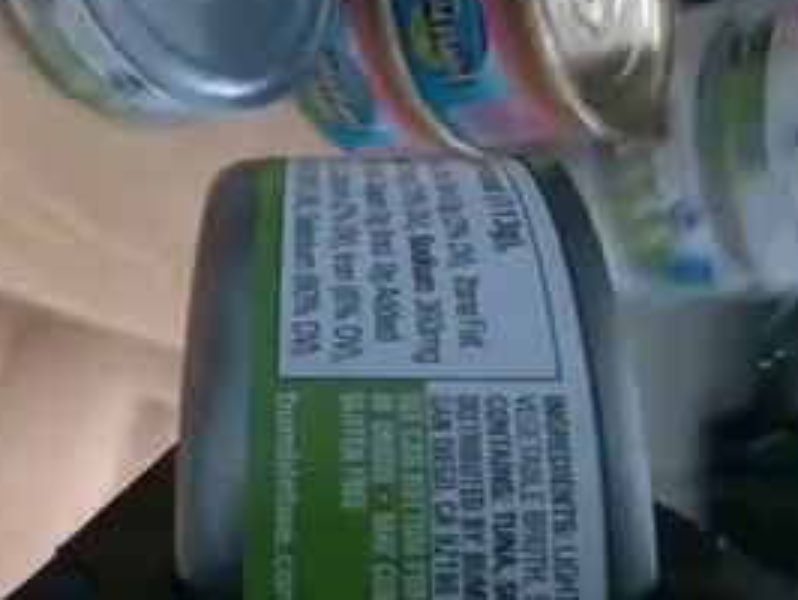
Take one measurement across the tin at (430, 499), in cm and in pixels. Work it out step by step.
Real size ≈ 3.5 cm
Opposite edges: (178, 499), (649, 499)
Size in pixels = 649 - 178 = 471 px
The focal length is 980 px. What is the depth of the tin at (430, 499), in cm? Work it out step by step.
Depth = focal length · real size / size in pixels = 980 · 3.5 / 471 = 7.3 cm
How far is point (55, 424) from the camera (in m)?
0.28
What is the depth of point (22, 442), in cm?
27.3
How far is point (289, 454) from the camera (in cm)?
7.3
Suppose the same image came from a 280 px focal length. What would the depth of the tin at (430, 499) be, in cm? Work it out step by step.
Depth = focal length · real size / size in pixels = 280 · 3.5 / 471 = 2.1 cm
